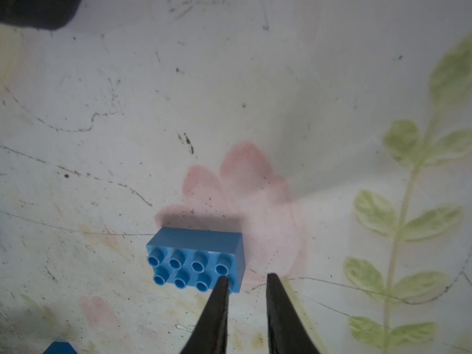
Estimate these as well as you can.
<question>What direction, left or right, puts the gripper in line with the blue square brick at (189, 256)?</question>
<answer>Going by the photo, left.</answer>
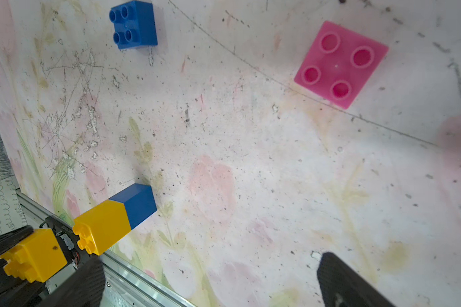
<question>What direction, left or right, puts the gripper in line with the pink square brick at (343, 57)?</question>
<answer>Going by the photo, right.</answer>
